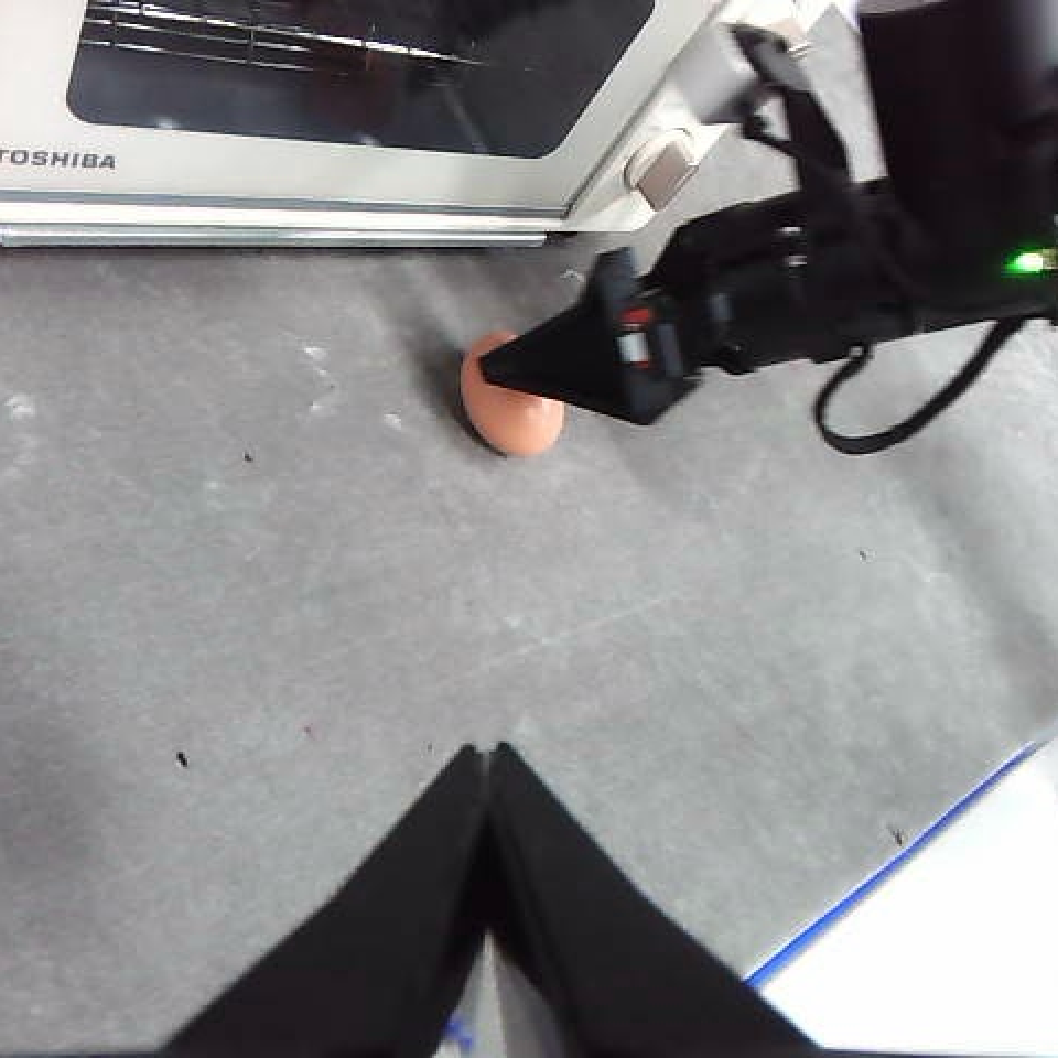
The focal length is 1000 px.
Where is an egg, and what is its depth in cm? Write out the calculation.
Location: (505, 411)
Edges: (469, 351), (542, 451)
Apparent size = sqrt((542 - 469)**2 + (451 - 351)**2) = 124 px
Physical size ~ 5.5 cm
Depth = focal length * physical size / apparent size = 1000 * 5.5 / 124 = 44.4 cm
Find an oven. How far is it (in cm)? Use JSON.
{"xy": [34, 155], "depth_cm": 33.7}
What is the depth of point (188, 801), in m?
0.310
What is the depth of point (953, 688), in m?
0.535
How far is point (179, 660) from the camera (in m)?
0.331
